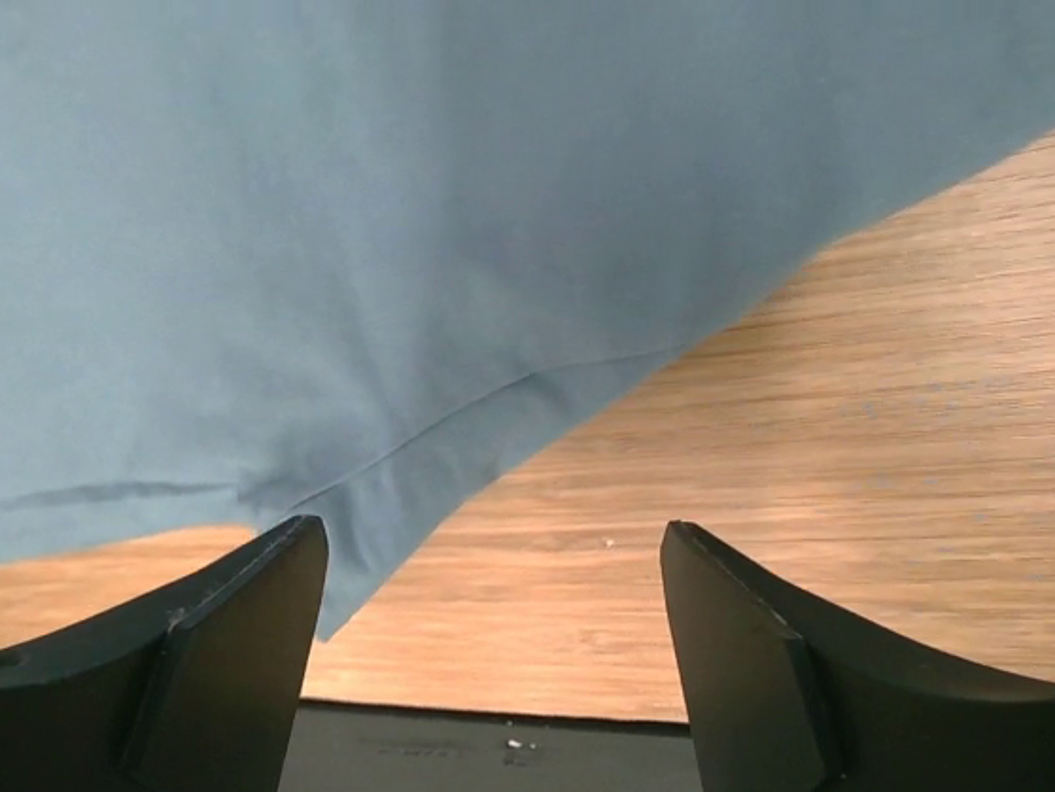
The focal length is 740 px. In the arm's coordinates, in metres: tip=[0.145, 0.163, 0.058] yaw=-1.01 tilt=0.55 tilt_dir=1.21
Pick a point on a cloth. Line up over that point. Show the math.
Cloth: at (254, 263)
Where the gripper would land: (556, 447)
Offset right in the image ≈ -0.084 m
Offset up in the image ≈ 0.041 m
Image right, in the arm's axes = (cos(yaw), sin(yaw)) = (cos(-1.01), sin(-1.01)) = (0.532, -0.847)
Image up, in the arm's axes = (-sin(yaw), cos(yaw)) = (0.847, 0.532)
Move = offset right · image right + offset up · image up = -0.084 · (0.532, -0.847) + 0.041 · (0.847, 0.532) = (-0.010, 0.093) m
Target = tip + move = (0.145, 0.163) + (-0.010, 0.093) = (0.135, 0.256) m
Distance to move = √((-0.010)² + 0.093²) = 0.094 m
Lined up already (within 0.02 m)? 0.094 ≥ 0.02, so no
